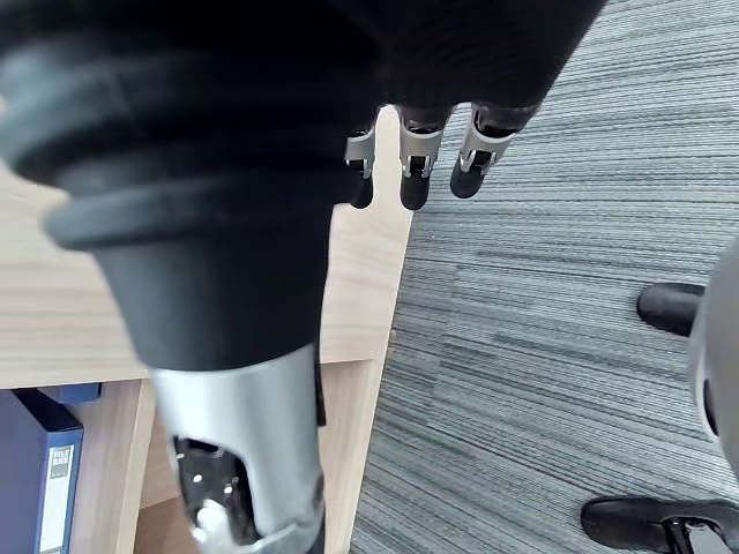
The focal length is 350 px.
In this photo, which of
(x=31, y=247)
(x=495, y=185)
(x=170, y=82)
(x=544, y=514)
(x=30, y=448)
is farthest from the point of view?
(x=495, y=185)

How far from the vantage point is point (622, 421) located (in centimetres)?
47.8

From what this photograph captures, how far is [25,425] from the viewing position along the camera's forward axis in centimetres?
42.6

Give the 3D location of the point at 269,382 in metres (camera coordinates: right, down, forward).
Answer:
(-0.016, 0.016, 0.061)

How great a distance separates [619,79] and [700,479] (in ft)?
1.852

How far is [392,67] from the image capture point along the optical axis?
6.7 centimetres

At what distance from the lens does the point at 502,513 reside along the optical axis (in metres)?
0.555

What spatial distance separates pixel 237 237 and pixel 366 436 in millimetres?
727

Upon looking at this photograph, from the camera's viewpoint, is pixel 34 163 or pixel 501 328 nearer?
pixel 34 163

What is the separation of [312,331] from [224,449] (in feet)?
0.084

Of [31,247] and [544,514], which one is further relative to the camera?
[544,514]

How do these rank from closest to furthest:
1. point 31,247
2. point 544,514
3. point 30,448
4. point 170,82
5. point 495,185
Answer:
point 170,82 < point 31,247 < point 30,448 < point 544,514 < point 495,185

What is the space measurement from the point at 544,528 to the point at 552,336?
0.288 metres

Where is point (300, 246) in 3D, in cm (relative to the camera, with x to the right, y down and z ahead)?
(-1.0, -0.8, 6.1)

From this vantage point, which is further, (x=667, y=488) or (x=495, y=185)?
(x=495, y=185)

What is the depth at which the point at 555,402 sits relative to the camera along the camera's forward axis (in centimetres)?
52.9

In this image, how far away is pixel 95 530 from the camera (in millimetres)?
416

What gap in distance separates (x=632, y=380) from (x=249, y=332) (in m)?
0.589

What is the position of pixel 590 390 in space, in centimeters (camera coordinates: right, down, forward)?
(33.7, 14.8, 50.5)

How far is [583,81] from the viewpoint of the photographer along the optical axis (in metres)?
0.545

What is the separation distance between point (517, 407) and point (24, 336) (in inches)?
23.98

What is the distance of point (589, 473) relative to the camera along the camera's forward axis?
493 millimetres

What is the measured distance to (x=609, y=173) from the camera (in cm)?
51.7
